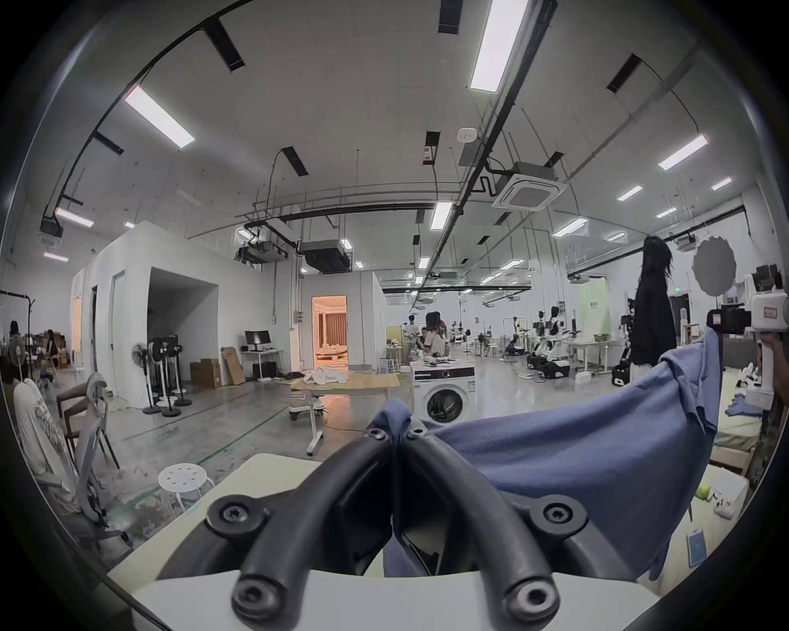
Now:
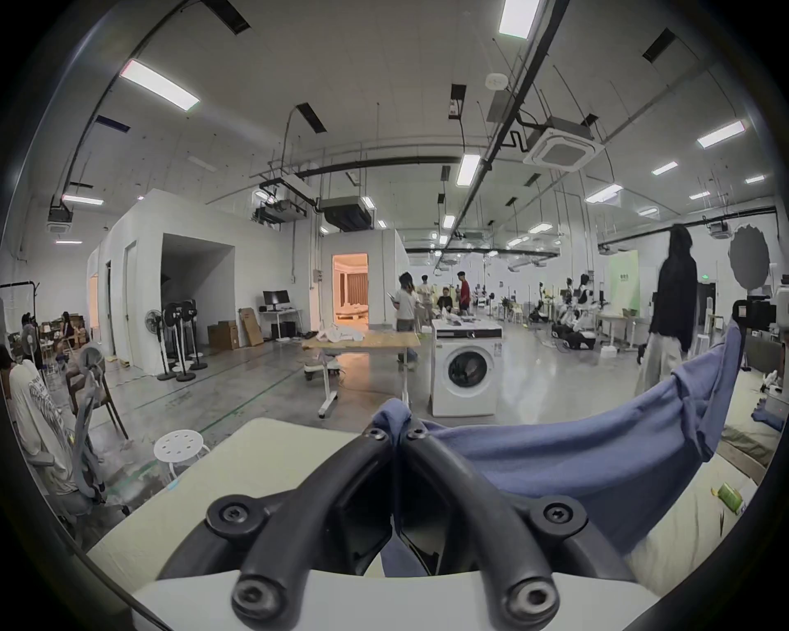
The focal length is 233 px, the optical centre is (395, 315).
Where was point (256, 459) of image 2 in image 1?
[265, 487]
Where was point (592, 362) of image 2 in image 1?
[568, 389]
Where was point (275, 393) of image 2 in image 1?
[262, 432]
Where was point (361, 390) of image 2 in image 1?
[345, 429]
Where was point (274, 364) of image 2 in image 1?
[257, 404]
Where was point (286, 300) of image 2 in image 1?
[267, 340]
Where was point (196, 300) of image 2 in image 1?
[179, 336]
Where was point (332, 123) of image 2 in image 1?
[313, 168]
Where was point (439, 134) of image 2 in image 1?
[414, 181]
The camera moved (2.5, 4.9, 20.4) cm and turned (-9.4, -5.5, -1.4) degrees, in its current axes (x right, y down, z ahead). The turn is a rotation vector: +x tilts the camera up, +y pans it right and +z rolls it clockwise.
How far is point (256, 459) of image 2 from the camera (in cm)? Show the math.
Match in image 1: (265, 487)
Lens distortion: too large to triangulate
Estimated depth: about 63.1 cm
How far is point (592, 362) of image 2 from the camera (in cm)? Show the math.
Match in image 1: (568, 389)
Lens distortion: too large to triangulate
Estimated depth: about 297.8 cm
